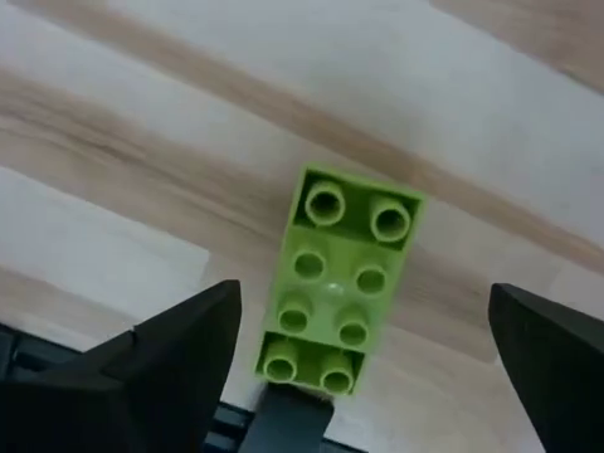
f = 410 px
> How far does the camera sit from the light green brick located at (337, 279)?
0.107m
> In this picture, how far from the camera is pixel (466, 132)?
0.111m
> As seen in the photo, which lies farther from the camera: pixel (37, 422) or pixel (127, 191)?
pixel (127, 191)
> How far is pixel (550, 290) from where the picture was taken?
0.126m
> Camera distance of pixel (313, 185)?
0.101m
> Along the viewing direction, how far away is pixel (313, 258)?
0.106m
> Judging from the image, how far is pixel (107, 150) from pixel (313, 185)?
0.061m
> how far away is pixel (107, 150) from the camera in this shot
0.119m
